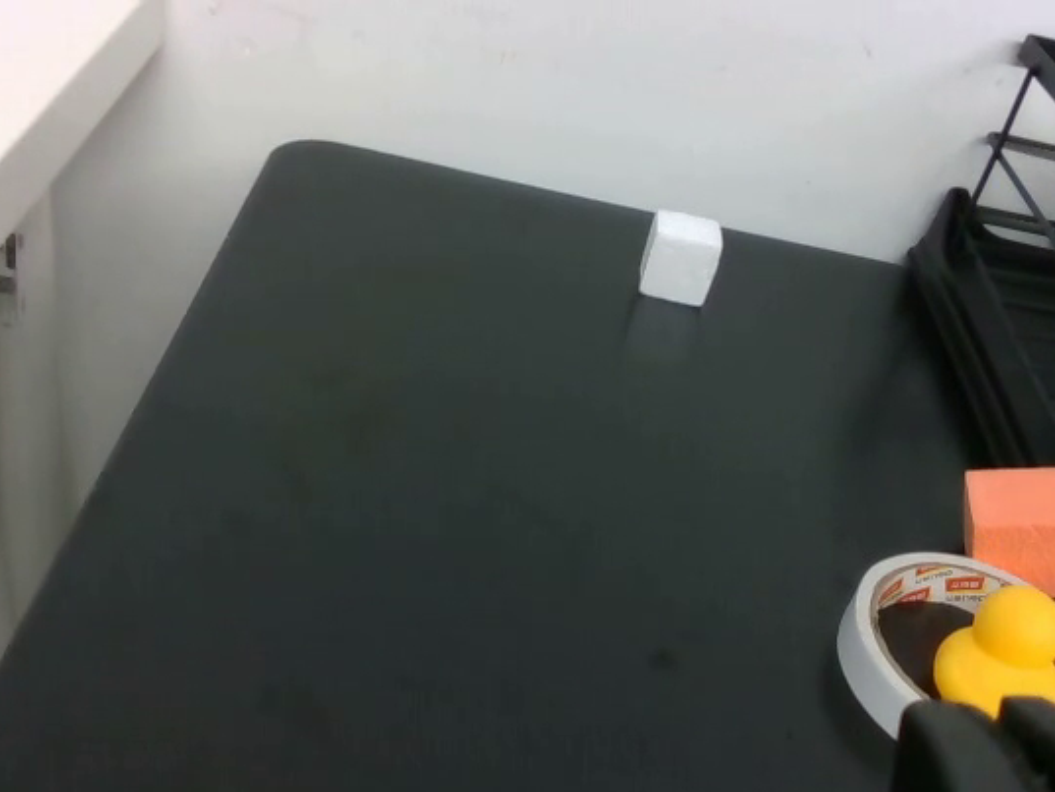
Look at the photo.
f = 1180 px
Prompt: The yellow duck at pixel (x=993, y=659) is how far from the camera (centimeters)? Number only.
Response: 42

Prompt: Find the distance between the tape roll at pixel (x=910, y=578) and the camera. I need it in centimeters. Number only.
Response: 46

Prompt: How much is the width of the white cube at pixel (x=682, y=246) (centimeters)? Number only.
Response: 4

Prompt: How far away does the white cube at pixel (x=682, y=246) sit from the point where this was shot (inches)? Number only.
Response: 23

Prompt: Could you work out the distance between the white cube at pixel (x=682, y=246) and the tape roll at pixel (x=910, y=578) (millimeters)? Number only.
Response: 214

